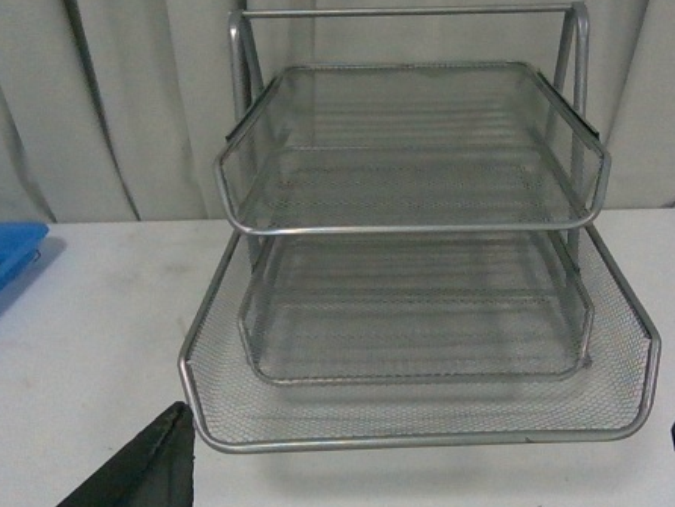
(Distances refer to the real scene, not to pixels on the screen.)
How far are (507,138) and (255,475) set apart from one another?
46.8 cm

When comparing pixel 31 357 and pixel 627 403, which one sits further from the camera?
pixel 31 357

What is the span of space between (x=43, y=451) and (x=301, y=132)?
416 millimetres

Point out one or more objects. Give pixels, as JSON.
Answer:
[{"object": "rack", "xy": [412, 276]}]

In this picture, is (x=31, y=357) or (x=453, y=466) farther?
(x=31, y=357)

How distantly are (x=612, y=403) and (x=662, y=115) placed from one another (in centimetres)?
46.5

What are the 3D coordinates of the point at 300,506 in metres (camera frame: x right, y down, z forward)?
(-0.024, 0.165, 0.390)

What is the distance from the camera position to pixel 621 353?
0.330 meters

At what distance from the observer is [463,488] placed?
0.394m

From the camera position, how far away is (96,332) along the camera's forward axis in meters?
0.568

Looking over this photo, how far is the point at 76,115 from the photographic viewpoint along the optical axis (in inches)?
26.84

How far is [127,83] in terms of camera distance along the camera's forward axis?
2.173 ft

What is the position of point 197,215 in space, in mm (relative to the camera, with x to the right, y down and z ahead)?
(-171, -46, 751)

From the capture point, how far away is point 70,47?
650 mm

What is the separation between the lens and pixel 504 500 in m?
0.384

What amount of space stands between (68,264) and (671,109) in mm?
683

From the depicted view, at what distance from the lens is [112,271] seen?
65.7cm

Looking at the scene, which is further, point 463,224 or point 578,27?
point 578,27
